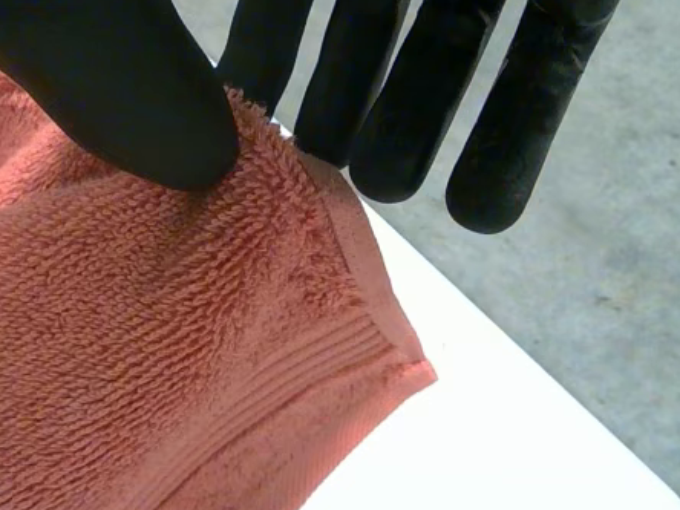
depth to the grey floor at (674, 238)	65.5 centimetres
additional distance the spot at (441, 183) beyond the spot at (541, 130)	62.7 centimetres
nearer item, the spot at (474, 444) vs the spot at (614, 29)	the spot at (474, 444)
